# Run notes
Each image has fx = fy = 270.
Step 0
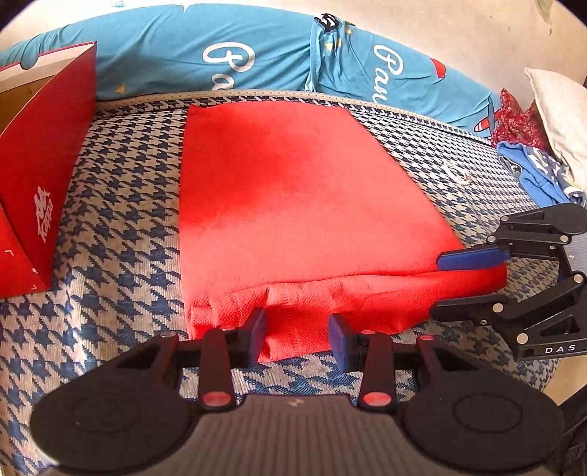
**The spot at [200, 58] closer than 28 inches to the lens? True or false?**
True.

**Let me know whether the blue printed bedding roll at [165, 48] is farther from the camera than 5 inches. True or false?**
True.

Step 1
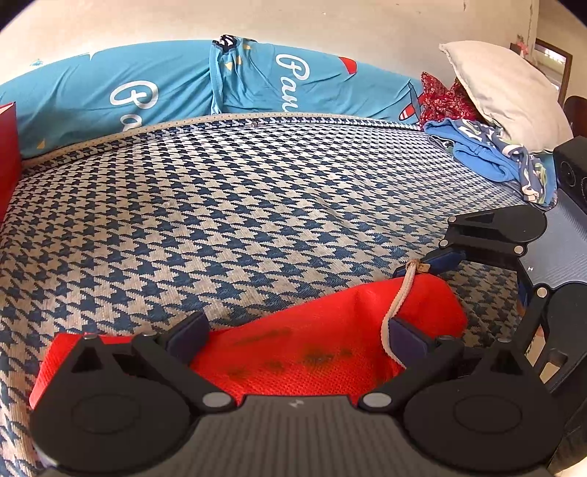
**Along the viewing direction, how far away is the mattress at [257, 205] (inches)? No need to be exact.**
10

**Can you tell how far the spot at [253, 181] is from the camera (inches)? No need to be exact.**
12

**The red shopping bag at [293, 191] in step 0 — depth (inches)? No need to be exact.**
9

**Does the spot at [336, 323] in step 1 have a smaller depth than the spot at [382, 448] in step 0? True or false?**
False.

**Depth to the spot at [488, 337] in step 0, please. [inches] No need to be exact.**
7

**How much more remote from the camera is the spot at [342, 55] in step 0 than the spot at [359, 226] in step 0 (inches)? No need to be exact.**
7

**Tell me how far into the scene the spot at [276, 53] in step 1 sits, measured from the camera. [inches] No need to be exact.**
17

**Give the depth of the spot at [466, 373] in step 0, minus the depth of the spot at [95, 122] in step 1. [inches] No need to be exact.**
-10

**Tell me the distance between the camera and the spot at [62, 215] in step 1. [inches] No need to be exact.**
8

